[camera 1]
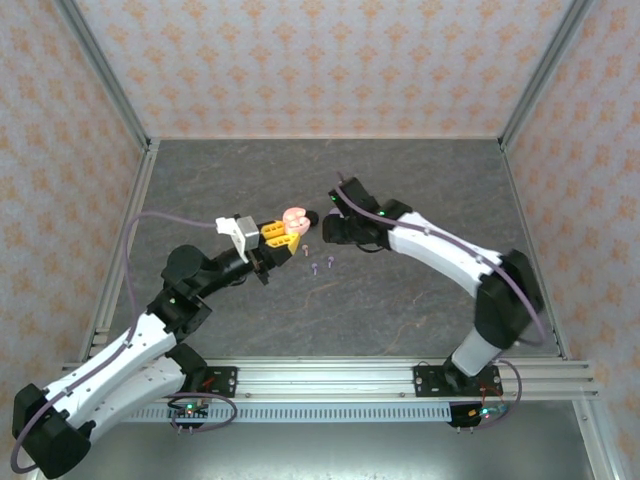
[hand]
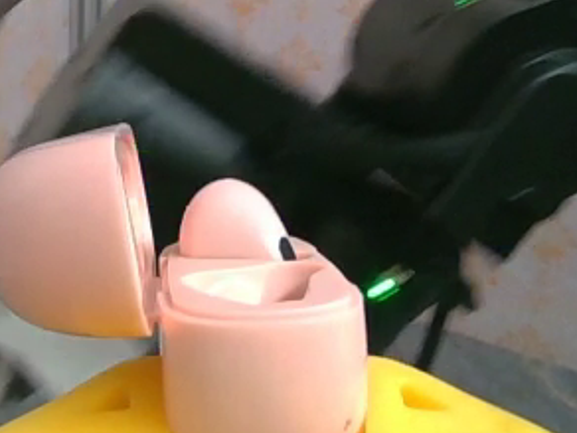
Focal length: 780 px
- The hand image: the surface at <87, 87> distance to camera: 182 mm
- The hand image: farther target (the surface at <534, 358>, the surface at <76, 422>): The surface at <534, 358>
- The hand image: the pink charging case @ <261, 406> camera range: 70 mm
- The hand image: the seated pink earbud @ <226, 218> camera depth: 86 mm
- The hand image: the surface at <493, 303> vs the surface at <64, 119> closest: The surface at <64, 119>
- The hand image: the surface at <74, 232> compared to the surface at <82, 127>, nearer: The surface at <74, 232>
